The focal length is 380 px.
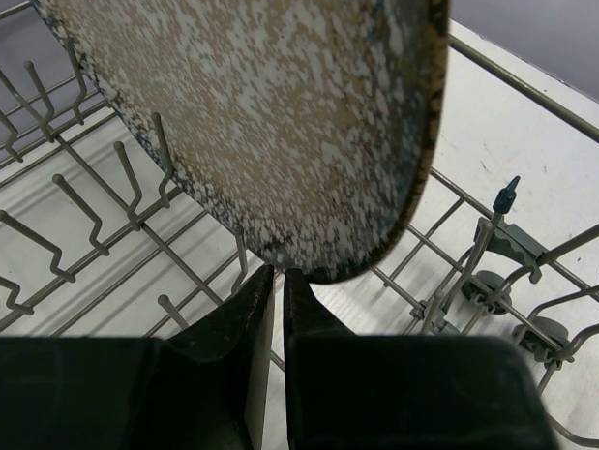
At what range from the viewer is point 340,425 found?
29 mm

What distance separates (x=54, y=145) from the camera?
12.08 inches

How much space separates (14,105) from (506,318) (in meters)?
0.41

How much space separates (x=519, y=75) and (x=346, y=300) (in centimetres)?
32.9

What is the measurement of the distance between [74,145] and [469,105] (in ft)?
1.21

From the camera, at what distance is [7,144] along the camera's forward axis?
273 mm

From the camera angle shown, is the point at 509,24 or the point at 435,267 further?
the point at 509,24

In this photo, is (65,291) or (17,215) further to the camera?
(17,215)

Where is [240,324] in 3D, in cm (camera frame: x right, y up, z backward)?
(-1.3, -2.3, -8.5)

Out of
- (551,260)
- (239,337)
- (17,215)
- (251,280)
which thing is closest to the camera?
(239,337)

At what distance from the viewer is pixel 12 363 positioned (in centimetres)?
3.2

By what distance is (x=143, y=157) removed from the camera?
31.1cm

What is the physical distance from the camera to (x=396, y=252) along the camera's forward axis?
11.99 inches

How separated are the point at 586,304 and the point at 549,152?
14.9 centimetres

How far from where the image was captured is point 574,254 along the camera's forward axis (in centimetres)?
31.7

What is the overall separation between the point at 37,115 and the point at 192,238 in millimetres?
155

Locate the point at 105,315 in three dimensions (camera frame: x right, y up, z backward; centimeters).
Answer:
(-13.2, -6.1, -25.5)

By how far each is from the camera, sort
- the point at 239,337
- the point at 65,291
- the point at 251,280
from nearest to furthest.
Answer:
the point at 239,337 < the point at 251,280 < the point at 65,291

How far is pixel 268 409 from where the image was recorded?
0.24m

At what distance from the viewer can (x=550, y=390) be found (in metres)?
0.27

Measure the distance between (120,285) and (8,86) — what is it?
0.18 m

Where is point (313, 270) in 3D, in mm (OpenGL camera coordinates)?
(5, -18, -152)

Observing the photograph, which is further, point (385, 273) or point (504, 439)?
point (385, 273)
